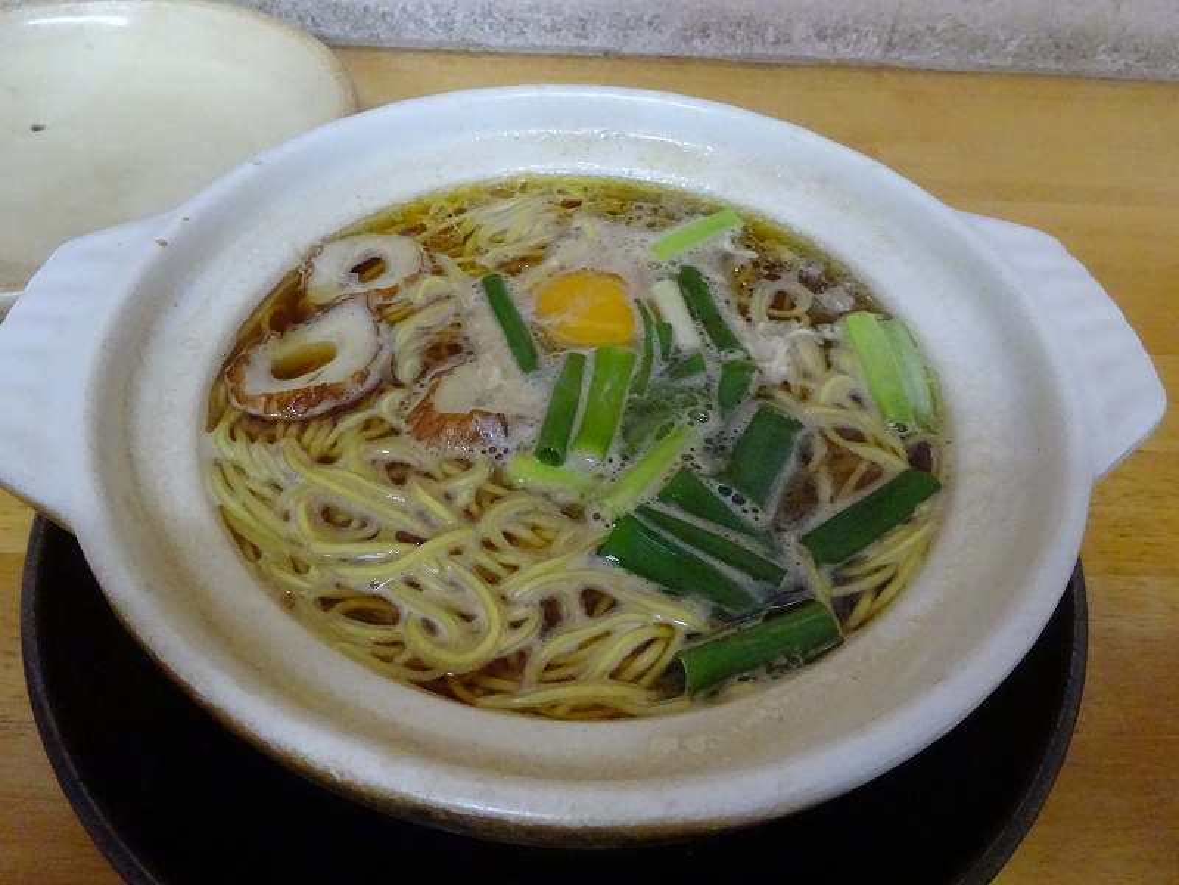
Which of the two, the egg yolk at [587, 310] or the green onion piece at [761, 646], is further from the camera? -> The egg yolk is more distant.
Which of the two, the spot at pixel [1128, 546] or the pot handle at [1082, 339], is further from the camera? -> The spot at pixel [1128, 546] is more distant.
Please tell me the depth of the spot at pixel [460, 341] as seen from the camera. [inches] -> I'd say 12.1 inches.
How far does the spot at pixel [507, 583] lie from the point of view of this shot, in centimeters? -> Approximately 26.1 centimeters.
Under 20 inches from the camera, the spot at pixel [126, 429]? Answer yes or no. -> Yes
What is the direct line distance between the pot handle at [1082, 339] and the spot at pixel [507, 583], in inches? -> My estimate is 5.9 inches.
